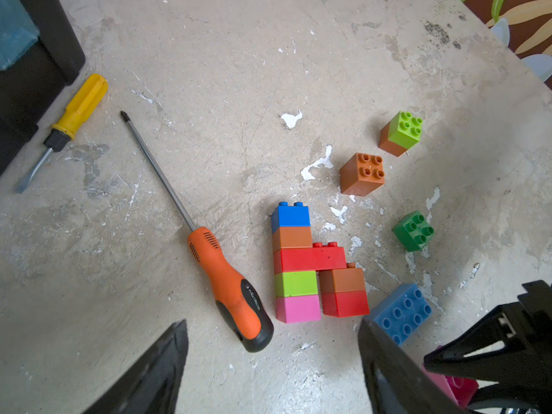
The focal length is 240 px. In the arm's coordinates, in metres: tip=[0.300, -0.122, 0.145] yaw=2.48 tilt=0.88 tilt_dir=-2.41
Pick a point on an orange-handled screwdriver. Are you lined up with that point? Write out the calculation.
Orange-handled screwdriver: at (235, 295)
Spot straight below the gripper: (249, 320)
Gap right in the image ≈ -0.012 m
Gap up in the image ≈ 0.017 m
Image right, in the arm's axes = (cos(yaw), sin(yaw)) = (cos(2.48), sin(2.48)) = (-0.789, 0.614)
Image up, in the arm's axes = (-sin(yaw), cos(yaw)) = (-0.614, -0.789)
Move = gap right × image right + gap up × image up = -0.012 × (-0.789, 0.614) + 0.017 × (-0.614, -0.789) = (-0.001, -0.021) m
Target = tip + move = (0.300, -0.122) + (-0.001, -0.021) = (0.299, -0.143) m
Length of the move = √((-0.001)² + (-0.021)²) = 0.021 m
Lined up (within 0.02 m)? 0.021 ≥ 0.02, so no
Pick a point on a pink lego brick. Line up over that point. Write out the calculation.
Pink lego brick: at (296, 308)
Spot straight below the gripper: (249, 320)
Gap right in the image ≈ 0.039 m
Gap up in the image ≈ 0.008 m
Image right, in the arm's axes = (cos(yaw), sin(yaw)) = (cos(2.48), sin(2.48)) = (-0.789, 0.614)
Image up, in the arm's axes = (-sin(yaw), cos(yaw)) = (-0.614, -0.789)
Move = gap right × image right + gap up × image up = 0.039 × (-0.789, 0.614) + 0.008 × (-0.614, -0.789) = (-0.036, 0.018) m
Target = tip + move = (0.300, -0.122) + (-0.036, 0.018) = (0.264, -0.104) m
Length of the move = √((-0.036)² + 0.018²) = 0.040 m
Already lined up (within 0.02 m)? 0.040 ≥ 0.02, so no
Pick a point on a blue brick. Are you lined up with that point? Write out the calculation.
Blue brick: at (402, 313)
Spot straight below the gripper: (249, 320)
Gap right in the image ≈ 0.149 m
Gap up in the image ≈ 0.004 m
Image right, in the arm's axes = (cos(yaw), sin(yaw)) = (cos(2.48), sin(2.48)) = (-0.789, 0.614)
Image up, in the arm's axes = (-sin(yaw), cos(yaw)) = (-0.614, -0.789)
Move = gap right × image right + gap up × image up = 0.149 × (-0.789, 0.614) + 0.004 × (-0.614, -0.789) = (-0.120, 0.088) m
Target = tip + move = (0.300, -0.122) + (-0.120, 0.088) = (0.180, -0.034) m
Length of the move = √((-0.120)² + 0.088²) = 0.149 m
Lined up (within 0.02 m)? 0.149 ≥ 0.02, so no
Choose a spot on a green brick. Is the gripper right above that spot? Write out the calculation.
Green brick: at (413, 231)
Spot straight below the gripper: (249, 320)
Gap right in the image ≈ 0.184 m
Gap up in the image ≈ 0.083 m
Image right, in the arm's axes = (cos(yaw), sin(yaw)) = (cos(2.48), sin(2.48)) = (-0.789, 0.614)
Image up, in the arm's axes = (-sin(yaw), cos(yaw)) = (-0.614, -0.789)
Move = gap right × image right + gap up × image up = 0.184 × (-0.789, 0.614) + 0.083 × (-0.614, -0.789) = (-0.196, 0.047) m
Target = tip + move = (0.300, -0.122) + (-0.196, 0.047) = (0.104, -0.075) m
Length of the move = √((-0.196)² + 0.047²) = 0.202 m
Lined up (within 0.02 m)? 0.202 ≥ 0.02, so no
